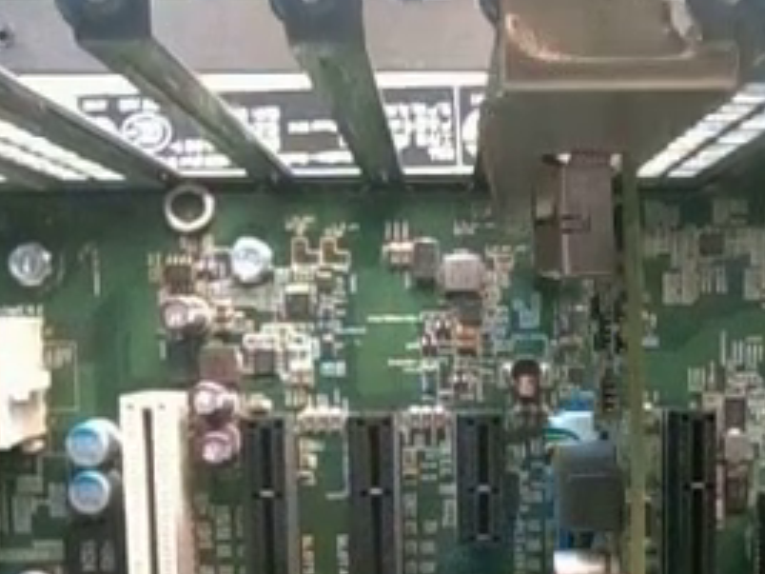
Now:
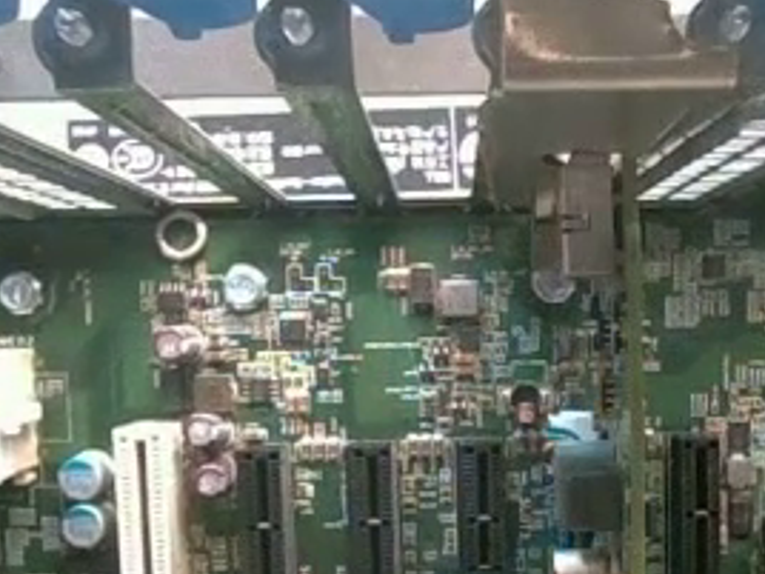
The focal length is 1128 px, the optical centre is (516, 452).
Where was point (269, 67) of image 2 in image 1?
[282, 23]
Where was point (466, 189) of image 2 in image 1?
[469, 166]
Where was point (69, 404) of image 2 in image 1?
[77, 372]
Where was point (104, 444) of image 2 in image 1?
[110, 412]
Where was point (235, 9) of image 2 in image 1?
out of view
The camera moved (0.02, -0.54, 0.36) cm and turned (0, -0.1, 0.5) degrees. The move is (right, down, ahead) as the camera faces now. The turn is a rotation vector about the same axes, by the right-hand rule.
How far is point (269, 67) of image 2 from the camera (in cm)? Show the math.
Same point in image 1: (282, 23)
Lens distortion: small
Corrected for the turn = (282, 23) rotated by (0, 0.1, -0.5) degrees = (280, 25)
Parallax in y = 25 - 67 = -42 px
Pixels from centre = 25 - 452 = -427 px
Depth = (focal length · move down - pixels from centre · move ahead) / parallax = (1128 · (-0.54) - (-427) · 0.36) / (-42) = (-609.12 - (-153.72)) / (-42) = -455.4 / (-42) = 10.8 cm
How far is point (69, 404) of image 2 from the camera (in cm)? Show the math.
Same point in image 1: (77, 372)
Lens distortion: small
Corrected for the turn = (77, 372) rotated by (0, 0.1, -0.5) degrees = (79, 376)
Parallax in y = 376 - 404 = -28 px
Pixels from centre = 376 - 452 = -76 px
Depth = (focal length · move down - pixels from centre · move ahead) / parallax = (1128 · (-0.54) - (-76) · 0.36) / (-28) = (-609.12 - (-27.36)) / (-28) = -581.76 / (-28) = 20.8 cm
